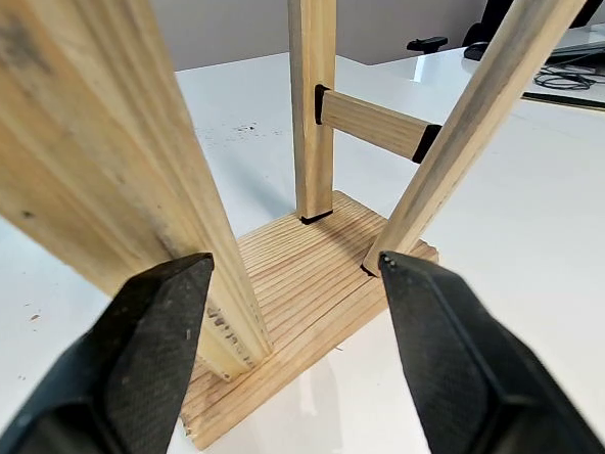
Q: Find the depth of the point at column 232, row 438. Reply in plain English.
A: In camera coordinates, the point at column 232, row 438 has a depth of 7 in.
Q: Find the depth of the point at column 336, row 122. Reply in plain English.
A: In camera coordinates, the point at column 336, row 122 has a depth of 9 in.
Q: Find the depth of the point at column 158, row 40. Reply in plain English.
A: In camera coordinates, the point at column 158, row 40 has a depth of 3 in.
